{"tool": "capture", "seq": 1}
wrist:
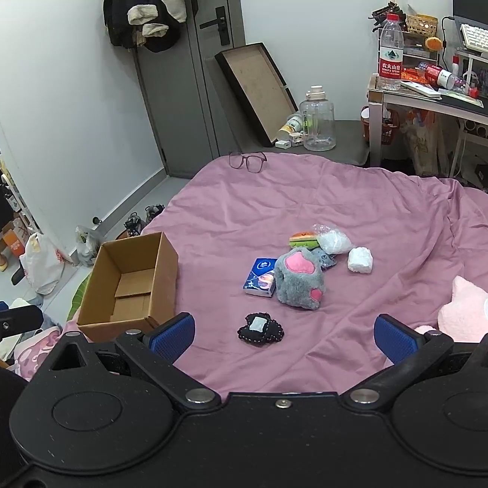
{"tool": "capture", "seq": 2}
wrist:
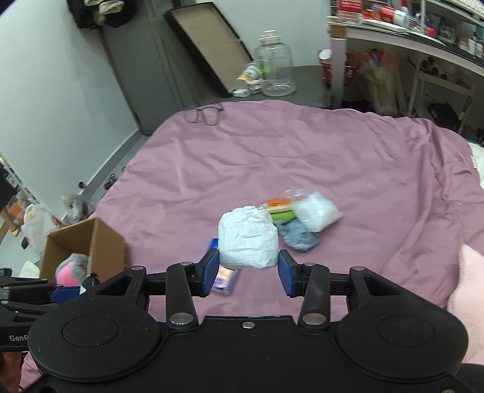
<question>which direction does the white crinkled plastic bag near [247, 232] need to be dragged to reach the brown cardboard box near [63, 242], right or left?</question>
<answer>left</answer>
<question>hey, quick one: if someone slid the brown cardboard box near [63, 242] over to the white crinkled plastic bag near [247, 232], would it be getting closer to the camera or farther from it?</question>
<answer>closer</answer>
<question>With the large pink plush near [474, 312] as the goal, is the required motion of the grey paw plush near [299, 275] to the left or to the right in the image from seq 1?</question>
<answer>right</answer>
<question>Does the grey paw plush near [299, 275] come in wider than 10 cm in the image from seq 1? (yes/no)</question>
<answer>no</answer>
